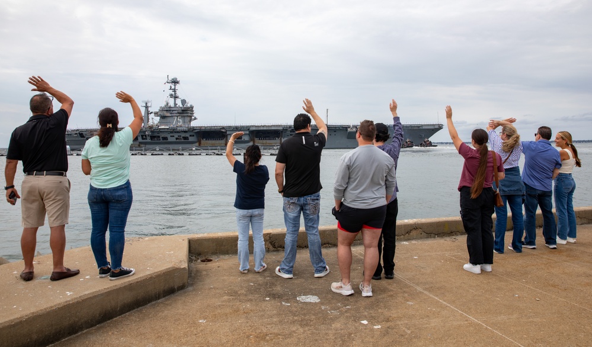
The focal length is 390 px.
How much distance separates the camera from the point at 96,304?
259 cm

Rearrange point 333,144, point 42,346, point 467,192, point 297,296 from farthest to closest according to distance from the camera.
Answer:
point 333,144, point 467,192, point 297,296, point 42,346

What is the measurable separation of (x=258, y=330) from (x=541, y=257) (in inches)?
132

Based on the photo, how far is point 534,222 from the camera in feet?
15.0

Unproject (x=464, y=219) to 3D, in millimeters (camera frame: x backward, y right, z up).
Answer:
(-3797, 1641, -452)

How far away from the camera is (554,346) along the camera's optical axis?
2291mm

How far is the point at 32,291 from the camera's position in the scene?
105 inches

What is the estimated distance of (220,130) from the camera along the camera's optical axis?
218 feet

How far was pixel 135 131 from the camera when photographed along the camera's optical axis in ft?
10.0

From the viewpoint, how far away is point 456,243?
4875 millimetres

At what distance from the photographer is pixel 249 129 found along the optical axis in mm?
63500

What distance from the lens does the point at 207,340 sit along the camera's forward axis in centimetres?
237

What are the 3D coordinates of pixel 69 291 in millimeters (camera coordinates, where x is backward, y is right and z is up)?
(-2652, -1537, -799)

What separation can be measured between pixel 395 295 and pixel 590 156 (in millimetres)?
78072

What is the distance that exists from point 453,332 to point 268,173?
6.38 feet

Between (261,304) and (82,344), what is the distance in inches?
46.3

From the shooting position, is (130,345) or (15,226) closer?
(130,345)

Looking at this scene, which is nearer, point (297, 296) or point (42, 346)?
point (42, 346)

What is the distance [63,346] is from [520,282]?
3526 millimetres

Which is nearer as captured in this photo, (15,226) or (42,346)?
(42,346)

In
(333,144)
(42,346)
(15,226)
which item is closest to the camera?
(42,346)

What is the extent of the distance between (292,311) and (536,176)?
3475 mm

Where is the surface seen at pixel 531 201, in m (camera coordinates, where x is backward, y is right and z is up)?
(-4.61, 2.78, -0.33)
